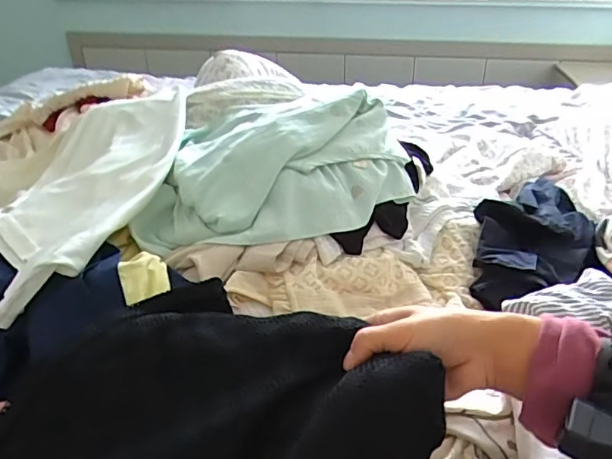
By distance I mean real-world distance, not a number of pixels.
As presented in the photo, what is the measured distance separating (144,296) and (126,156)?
0.29 metres

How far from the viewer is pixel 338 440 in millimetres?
317

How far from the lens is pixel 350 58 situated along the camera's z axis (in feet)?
7.82

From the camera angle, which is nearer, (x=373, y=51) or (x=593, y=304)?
(x=593, y=304)

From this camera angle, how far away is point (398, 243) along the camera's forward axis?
64.2cm

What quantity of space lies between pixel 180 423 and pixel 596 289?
0.43 meters

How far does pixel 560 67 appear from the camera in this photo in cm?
230.8

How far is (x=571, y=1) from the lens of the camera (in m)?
2.24

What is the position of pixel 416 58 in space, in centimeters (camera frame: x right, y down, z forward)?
(50.7, -78.4, 239.6)

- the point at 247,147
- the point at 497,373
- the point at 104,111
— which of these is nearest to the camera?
the point at 497,373

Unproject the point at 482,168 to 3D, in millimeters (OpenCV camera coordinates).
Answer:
(325, -112, 957)

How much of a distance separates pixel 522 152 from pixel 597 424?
0.80 meters

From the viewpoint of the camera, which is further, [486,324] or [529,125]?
[529,125]

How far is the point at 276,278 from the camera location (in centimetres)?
54.8

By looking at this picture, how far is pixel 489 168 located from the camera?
966 mm

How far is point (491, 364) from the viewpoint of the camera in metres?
0.35

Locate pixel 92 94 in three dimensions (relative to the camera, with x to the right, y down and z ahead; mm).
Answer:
(-385, -244, 967)

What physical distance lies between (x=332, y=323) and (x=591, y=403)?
177 millimetres

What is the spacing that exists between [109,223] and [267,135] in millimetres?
207

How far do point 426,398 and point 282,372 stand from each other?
0.10 meters

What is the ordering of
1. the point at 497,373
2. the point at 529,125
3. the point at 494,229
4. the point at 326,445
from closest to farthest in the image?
the point at 326,445, the point at 497,373, the point at 494,229, the point at 529,125

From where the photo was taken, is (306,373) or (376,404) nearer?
(376,404)

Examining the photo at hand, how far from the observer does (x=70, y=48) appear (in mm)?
2469
